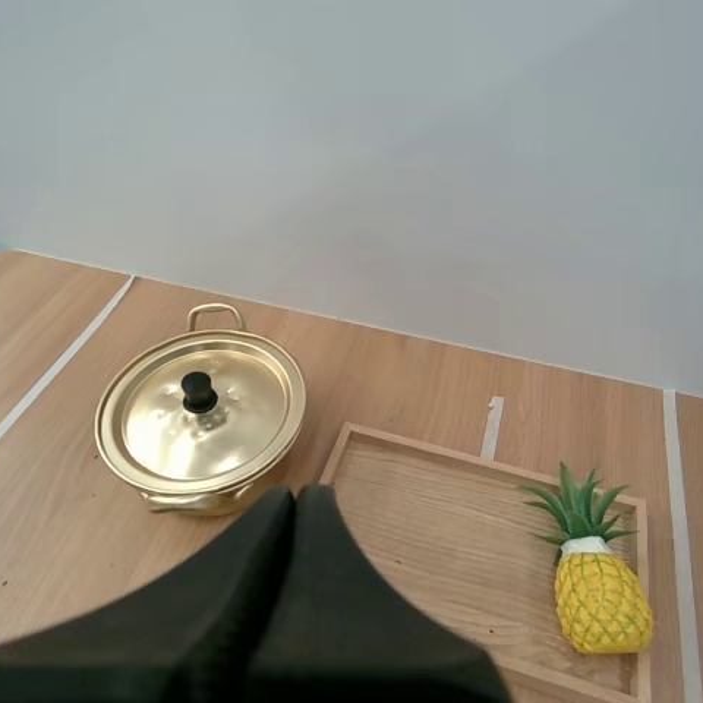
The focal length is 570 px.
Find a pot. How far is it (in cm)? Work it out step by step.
Pixel: (198, 421)
Edge pixels: (137, 488), (277, 347)
Span in the image = √((277 - 137)² + (488 - 347)²) = 199 px
Real span ≈ 16.5 cm
Distance from the camera = focal length × real span / span in the image = 570 × 16.5 / 199 = 47.3 cm
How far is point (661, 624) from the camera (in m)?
0.416
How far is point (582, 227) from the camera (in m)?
0.470
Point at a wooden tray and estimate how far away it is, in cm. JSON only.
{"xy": [441, 520], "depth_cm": 46.5}
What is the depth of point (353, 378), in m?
0.580
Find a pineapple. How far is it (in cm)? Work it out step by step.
Pixel: (604, 614)
Edge pixels: (575, 483), (609, 652)
Span in the image = √((609 - 575)² + (652 - 483)²) = 172 px
Real span ≈ 11.6 cm
Distance from the camera = focal length × real span / span in the image = 570 × 11.6 / 172 = 38.4 cm
